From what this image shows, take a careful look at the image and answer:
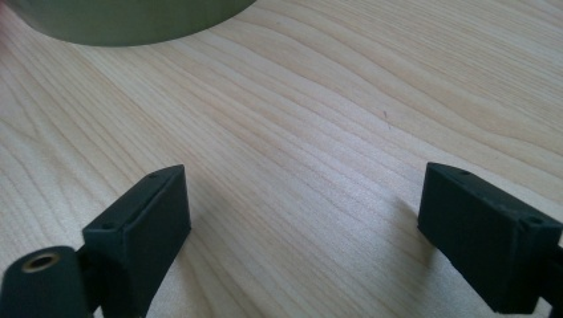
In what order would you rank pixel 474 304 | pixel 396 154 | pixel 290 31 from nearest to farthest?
pixel 474 304 → pixel 396 154 → pixel 290 31

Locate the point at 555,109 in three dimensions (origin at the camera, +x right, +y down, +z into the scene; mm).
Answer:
(121, -22, 126)

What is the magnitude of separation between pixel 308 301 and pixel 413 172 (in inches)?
2.43

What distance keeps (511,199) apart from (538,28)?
0.14 m

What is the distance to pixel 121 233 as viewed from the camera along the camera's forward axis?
55 mm

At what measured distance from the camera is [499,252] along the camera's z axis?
0.06 m

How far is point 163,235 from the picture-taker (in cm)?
7.1

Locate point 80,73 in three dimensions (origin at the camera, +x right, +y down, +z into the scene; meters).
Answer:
(-0.095, -0.041, 0.136)

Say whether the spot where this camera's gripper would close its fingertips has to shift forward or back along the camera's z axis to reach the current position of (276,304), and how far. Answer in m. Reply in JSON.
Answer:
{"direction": "back", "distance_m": 0.023}

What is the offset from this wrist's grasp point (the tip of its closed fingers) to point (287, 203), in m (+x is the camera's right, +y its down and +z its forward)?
(-0.006, 0.010, -0.007)

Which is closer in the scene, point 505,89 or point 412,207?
point 412,207

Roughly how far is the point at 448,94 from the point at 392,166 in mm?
49

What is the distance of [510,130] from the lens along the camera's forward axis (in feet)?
0.40

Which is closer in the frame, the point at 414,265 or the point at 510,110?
the point at 414,265

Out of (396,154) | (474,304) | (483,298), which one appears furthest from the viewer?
(396,154)

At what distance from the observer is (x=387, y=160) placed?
114 mm

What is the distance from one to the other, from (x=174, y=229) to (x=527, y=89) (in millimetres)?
160

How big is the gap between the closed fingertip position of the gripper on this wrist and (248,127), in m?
0.03

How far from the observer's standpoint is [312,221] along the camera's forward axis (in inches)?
4.01

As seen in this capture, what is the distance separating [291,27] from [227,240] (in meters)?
0.11

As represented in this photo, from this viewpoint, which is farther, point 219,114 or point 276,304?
point 219,114

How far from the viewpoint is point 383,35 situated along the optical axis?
0.15 m

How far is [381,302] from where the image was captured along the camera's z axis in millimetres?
90

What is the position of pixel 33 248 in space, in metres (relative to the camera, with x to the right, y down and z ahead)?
(-0.084, 0.030, 0.097)

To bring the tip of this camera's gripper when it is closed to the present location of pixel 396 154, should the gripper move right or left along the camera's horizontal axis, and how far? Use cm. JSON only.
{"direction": "right", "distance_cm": 3.7}

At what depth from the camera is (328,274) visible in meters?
0.09
